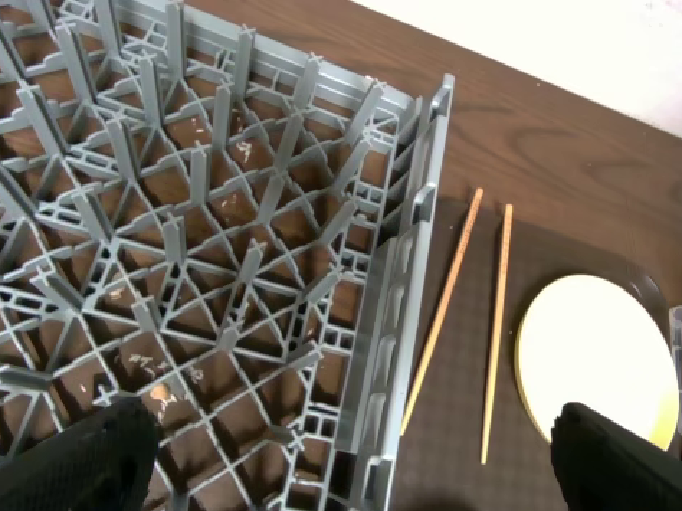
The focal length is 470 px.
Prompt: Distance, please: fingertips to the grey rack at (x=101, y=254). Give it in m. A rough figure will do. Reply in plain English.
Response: The Euclidean distance from the gripper fingertips to the grey rack at (x=101, y=254) is 0.30 metres.

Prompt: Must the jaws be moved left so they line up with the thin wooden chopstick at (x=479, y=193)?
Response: No.

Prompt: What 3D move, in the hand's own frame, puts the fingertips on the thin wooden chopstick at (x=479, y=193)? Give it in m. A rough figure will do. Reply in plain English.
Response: Measured from the fingertips in the gripper frame, the thin wooden chopstick at (x=479, y=193) lies 0.13 metres right, 0.08 metres down and 0.38 metres forward.

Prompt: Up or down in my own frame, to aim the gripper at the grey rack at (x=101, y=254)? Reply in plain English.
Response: To aim directly at the grey rack at (x=101, y=254), the end effector must shift, in its own frame, down.

